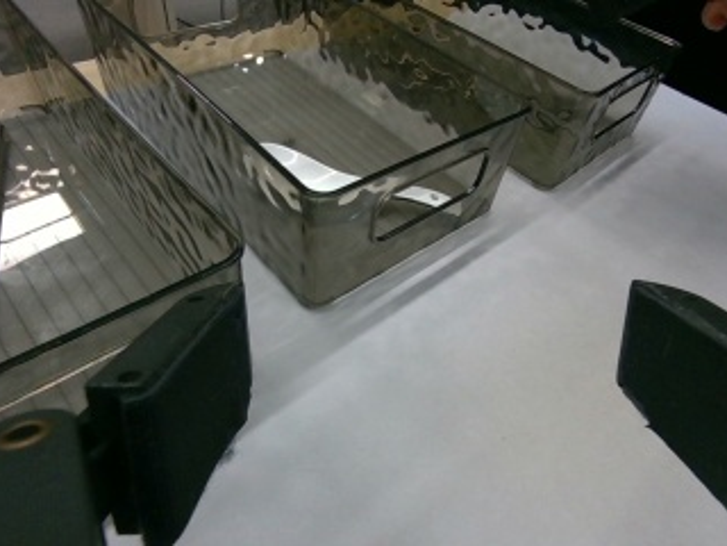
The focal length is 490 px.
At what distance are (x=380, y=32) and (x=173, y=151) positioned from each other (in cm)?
15.9

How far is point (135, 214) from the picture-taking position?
0.925 feet

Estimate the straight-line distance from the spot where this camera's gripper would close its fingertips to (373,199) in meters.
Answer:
0.116

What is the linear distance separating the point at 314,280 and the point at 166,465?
17.4 centimetres

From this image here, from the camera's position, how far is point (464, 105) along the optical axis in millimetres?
307

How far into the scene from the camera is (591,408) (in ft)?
0.758

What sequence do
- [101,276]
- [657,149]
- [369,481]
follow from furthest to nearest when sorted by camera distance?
1. [657,149]
2. [101,276]
3. [369,481]

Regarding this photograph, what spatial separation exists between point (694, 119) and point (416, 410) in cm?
43.0

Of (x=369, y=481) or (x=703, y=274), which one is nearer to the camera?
(x=369, y=481)

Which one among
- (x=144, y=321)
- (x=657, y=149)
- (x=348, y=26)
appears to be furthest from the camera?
(x=657, y=149)

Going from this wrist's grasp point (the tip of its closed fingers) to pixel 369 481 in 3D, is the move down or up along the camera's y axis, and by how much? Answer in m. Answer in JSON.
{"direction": "down", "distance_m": 0.077}

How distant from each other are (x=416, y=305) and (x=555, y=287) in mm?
87

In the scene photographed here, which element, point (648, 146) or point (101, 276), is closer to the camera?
point (101, 276)

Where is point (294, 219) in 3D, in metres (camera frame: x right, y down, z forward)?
(-0.030, -0.023, 0.218)

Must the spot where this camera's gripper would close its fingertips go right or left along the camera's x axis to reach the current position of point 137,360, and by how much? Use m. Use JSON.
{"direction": "left", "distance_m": 0.048}

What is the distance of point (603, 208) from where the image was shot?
1.116 feet

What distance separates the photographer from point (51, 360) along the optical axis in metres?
0.144

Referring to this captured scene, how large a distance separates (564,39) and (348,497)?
421 millimetres

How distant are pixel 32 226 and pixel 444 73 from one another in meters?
0.250

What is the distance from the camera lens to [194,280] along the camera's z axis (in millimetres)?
163

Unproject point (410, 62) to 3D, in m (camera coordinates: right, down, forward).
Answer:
(0.031, -0.140, 0.327)

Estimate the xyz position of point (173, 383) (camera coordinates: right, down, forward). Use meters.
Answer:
(-0.026, 0.015, 0.069)

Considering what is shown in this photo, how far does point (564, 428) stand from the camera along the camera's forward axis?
0.223 meters

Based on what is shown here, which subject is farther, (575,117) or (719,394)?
(575,117)

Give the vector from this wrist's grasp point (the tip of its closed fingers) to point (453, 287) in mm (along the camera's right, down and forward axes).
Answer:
(33, 1, 163)

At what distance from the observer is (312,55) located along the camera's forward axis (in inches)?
16.13

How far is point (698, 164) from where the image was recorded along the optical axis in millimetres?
397
